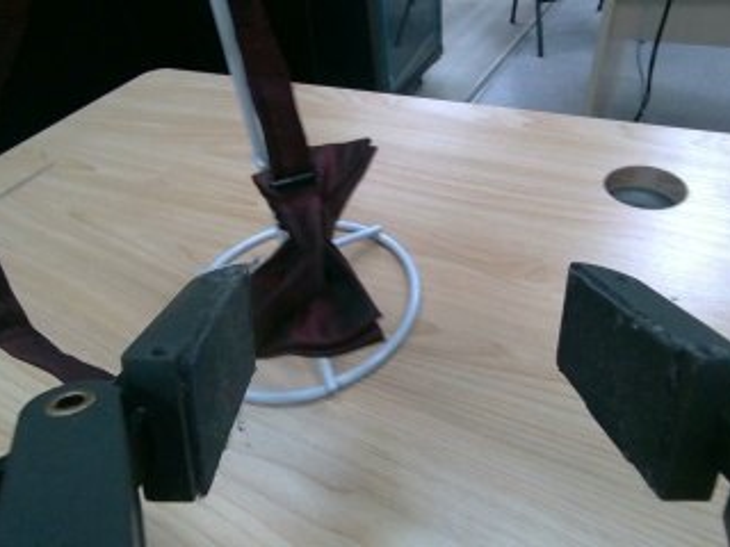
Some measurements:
Question: Tell me how far into the scene the bow at [313, 274] sits, measured from the camera. Use inches. No need to be exact. Reply in plain English.
Answer: I'd estimate 6 in.

Question: distance from the point at [423, 479] to the bow at [313, 274] (inches)? No need to be exact. Reply in plain English.
Answer: ~4 in

Question: Roughly how far is the point at [505, 313] from the point at [571, 119] in the actual scene (inches)? No need to be exact. Reply in plain English.
Answer: ~9 in

Question: Give me the depth of the point at [450, 108]. Use inches. No need to be exact. Reply in plain English.
Answer: Looks like 17 in.

Question: Now find how far the point at [450, 108] is from the point at [199, 322]. Use inches. No need to be exact. Reply in plain English.
Answer: Close to 16 in.

Question: Could you estimate how far the point at [605, 37] is from the camera (inches)? No need to be exact. Reply in plain English.
Answer: Estimated at 53 in.

